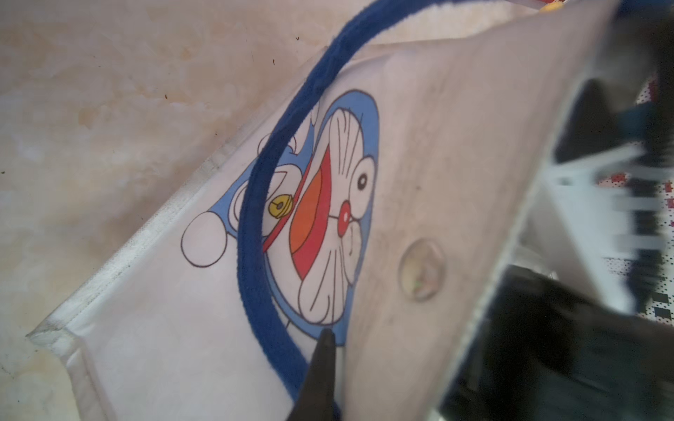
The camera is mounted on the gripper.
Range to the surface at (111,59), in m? 0.244
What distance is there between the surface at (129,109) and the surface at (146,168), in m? 0.060
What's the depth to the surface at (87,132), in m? 0.234
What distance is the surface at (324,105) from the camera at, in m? 0.150
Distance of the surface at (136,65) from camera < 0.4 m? Yes.
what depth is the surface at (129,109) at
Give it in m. 0.247
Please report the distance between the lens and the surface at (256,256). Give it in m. 0.148
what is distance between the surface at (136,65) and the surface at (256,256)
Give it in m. 0.260
